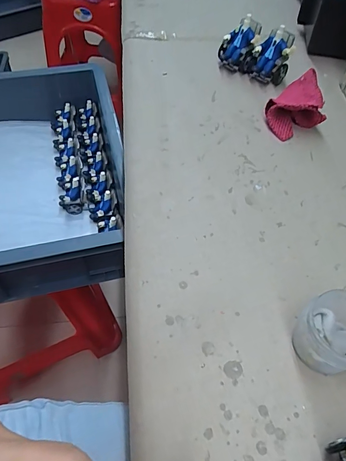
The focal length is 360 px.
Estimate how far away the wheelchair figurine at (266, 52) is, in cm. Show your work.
Opposite edges: (284, 25), (252, 77)
True size: about 8.1 cm
Size in the image = sqrt((284 - 252)^2 + (77 - 25)^2) = 61 px
Depth = focal length * true size / size in the image = 360 * 8.1 / 61 = 47.8 cm
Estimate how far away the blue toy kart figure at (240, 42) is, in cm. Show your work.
Opposite edges: (251, 15), (225, 67)
True size: about 8.0 cm
Size in the image = sqrt((251 - 225)^2 + (67 - 15)^2) = 58 px
Depth = focal length * true size / size in the image = 360 * 8.0 / 58 = 49.7 cm
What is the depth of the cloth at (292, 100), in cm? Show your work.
Opposite edges: (265, 121), (321, 93)
True size: about 7.5 cm
Size in the image = sqrt((321 - 265)^2 + (121 - 93)^2) = 63 px
Depth = focal length * true size / size in the image = 360 * 7.5 / 63 = 42.9 cm
